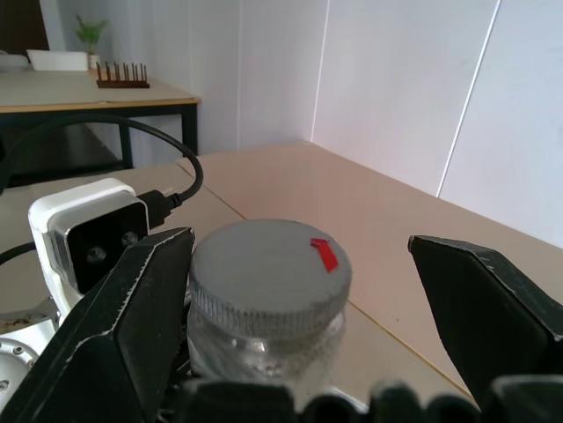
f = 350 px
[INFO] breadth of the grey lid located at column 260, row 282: 4.3 cm
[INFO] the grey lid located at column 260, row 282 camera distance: 8.4 cm
